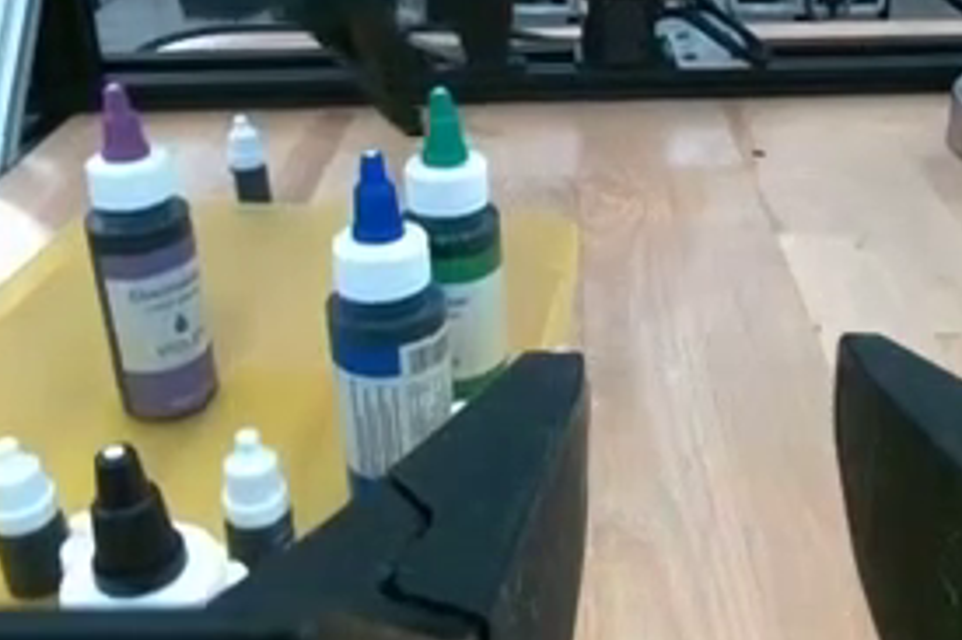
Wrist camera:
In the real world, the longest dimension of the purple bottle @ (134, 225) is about 117 millimetres.
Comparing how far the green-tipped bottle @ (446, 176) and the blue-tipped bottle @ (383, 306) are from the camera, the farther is the green-tipped bottle.
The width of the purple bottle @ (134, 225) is 34 millimetres.
